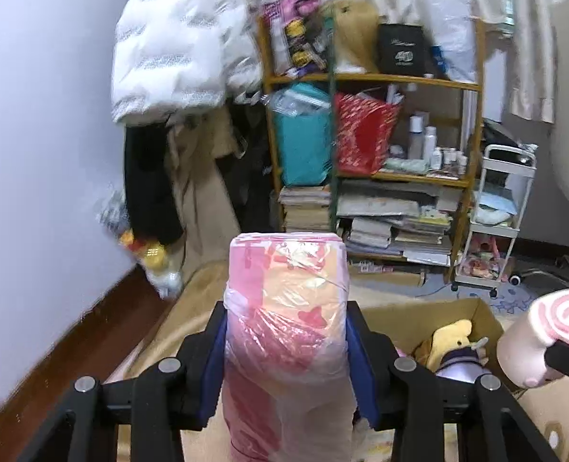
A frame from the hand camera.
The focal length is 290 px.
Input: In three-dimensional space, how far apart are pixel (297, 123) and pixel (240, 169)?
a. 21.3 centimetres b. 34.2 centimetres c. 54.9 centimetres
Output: b
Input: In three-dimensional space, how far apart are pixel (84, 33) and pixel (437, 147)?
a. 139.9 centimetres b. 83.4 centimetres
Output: a
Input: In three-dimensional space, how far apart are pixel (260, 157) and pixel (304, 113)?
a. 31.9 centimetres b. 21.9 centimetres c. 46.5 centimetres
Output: a
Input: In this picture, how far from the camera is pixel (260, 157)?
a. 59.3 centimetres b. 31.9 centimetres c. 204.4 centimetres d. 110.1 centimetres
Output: d
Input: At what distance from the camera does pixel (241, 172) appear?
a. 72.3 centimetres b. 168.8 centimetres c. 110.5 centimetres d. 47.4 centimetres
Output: c
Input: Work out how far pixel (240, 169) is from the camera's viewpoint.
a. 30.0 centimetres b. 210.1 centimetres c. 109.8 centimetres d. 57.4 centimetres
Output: c
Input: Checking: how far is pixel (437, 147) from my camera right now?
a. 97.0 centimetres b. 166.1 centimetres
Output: a
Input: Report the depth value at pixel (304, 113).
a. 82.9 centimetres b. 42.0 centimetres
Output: a
